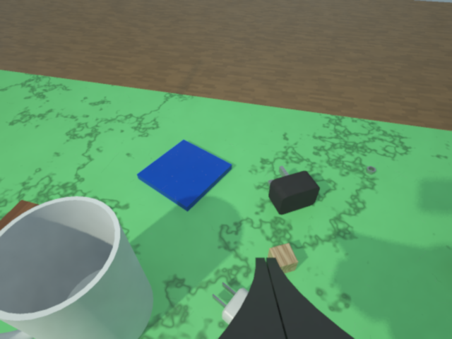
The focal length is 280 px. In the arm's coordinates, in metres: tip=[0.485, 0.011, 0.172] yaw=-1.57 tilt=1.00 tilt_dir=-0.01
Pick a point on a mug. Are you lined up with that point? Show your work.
Mug: pixel (63, 266)
Going straight down, the gripper lands at: (254, 318)
Error right in the picture ≈ -0.153 m
Error up in the picture ≈ 0.030 m
Picture right, in the arm's axes = (cos(yaw), sin(yaw)) = (cos(-1.57), sin(-1.57)) = (0.001, -1.000)
Picture up, in the arm's axes = (-sin(yaw), cos(yaw)) = (1.000, 0.001)
Move = error right × picture right + error up × picture up = -0.153 × (0.001, -1.000) + 0.030 × (1.000, 0.001) = (0.030, 0.153) m
Target = tip + move = (0.485, 0.011) + (0.030, 0.153) = (0.515, 0.164) m
Length of the move = √(0.030² + 0.153²) = 0.156 m
Lined up (within 0.02 m)? 0.156 ≥ 0.02, so no
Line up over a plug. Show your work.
Plug: pixel (292, 191)
Going straight down, the gripper lands at: (254, 318)
Error right in the picture ≈ 0.044 m
Error up in the picture ≈ 0.115 m
Picture right, in the arm's axes = (cos(yaw), sin(yaw)) = (cos(-1.57), sin(-1.57)) = (0.001, -1.000)
Picture up, in the arm's axes = (-sin(yaw), cos(yaw)) = (1.000, 0.001)
Move = error right × picture right + error up × picture up = 0.044 × (0.001, -1.000) + 0.115 × (1.000, 0.001) = (0.115, -0.044) m
Target = tip + move = (0.485, 0.011) + (0.115, -0.044) = (0.600, -0.033) m
Length of the move = √(0.115² + (-0.044)²) = 0.123 m
Already lined up (within 0.02 m)? 0.123 ≥ 0.02, so no
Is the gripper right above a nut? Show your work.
Nut: pixel (370, 169)
Going straight down, the gripper lands at: (254, 318)
Error right in the picture ≈ 0.154 m
Error up in the picture ≈ 0.178 m
Picture right, in the arm's axes = (cos(yaw), sin(yaw)) = (cos(-1.57), sin(-1.57)) = (0.001, -1.000)
Picture up, in the arm's axes = (-sin(yaw), cos(yaw)) = (1.000, 0.001)
Move = error right × picture right + error up × picture up = 0.154 × (0.001, -1.000) + 0.178 × (1.000, 0.001) = (0.178, -0.154) m
Target = tip + move = (0.485, 0.011) + (0.178, -0.154) = (0.663, -0.143) m
Length of the move = √(0.178² + (-0.154)²) = 0.235 m
Lined up (within 0.02 m)? 0.235 ≥ 0.02, so no
